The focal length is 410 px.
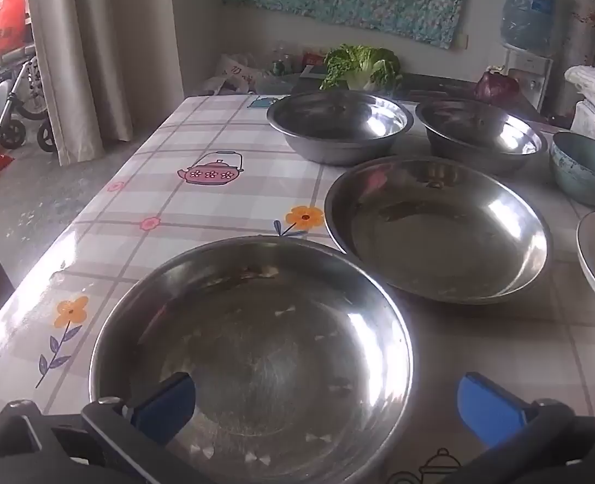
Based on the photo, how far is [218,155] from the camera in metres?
0.473

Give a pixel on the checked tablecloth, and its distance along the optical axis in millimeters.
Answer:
(175, 238), 355 millimeters

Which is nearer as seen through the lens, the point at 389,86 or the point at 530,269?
the point at 530,269

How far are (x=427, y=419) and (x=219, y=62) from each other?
2.046 m

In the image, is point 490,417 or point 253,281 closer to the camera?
point 490,417

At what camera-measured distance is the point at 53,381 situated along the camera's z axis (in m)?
0.240

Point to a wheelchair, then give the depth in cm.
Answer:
(5, 99), 131.5 cm

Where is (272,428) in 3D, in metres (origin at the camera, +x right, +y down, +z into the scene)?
(-0.015, 0.106, 0.217)

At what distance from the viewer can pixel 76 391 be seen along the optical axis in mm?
235

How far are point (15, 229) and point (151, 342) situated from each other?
1335mm

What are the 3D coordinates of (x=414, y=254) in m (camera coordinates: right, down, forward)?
(0.097, 0.010, 0.329)

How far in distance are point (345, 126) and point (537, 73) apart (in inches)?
68.45

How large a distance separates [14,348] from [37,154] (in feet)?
5.973

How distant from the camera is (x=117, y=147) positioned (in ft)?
5.229

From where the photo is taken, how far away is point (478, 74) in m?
1.941

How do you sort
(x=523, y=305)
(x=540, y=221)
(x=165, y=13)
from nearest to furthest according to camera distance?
(x=523, y=305), (x=540, y=221), (x=165, y=13)

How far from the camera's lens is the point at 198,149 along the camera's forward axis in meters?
0.491

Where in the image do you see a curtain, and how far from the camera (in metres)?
(71,29), 1.198 metres

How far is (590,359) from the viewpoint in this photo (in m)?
0.238

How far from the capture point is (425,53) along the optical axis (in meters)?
1.936
